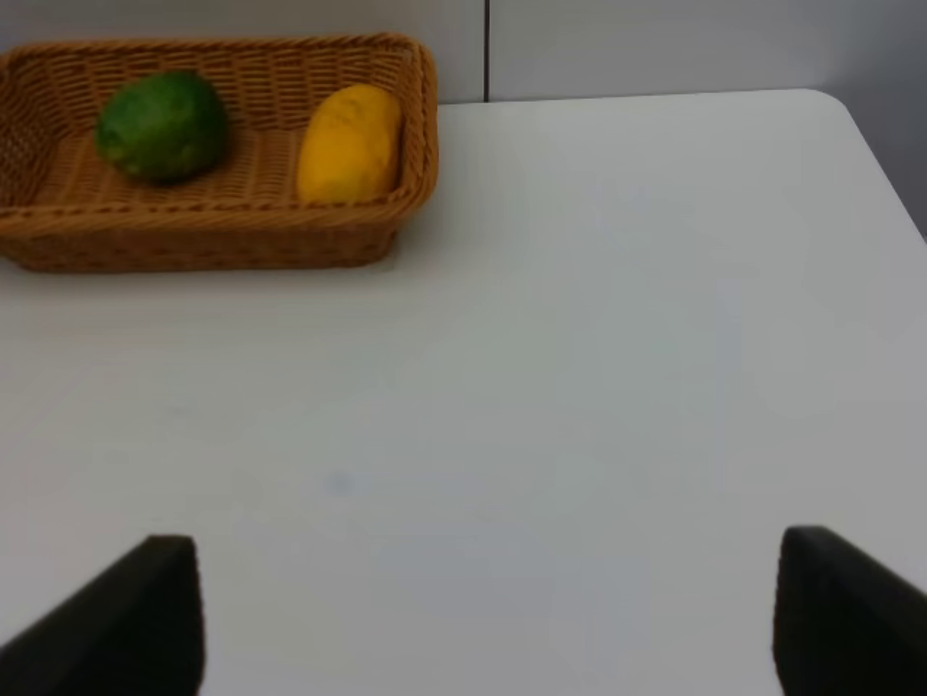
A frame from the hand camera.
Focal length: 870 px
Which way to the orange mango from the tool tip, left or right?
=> left
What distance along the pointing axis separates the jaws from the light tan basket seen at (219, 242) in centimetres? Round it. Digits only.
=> 39
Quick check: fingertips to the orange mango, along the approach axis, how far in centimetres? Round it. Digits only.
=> 43
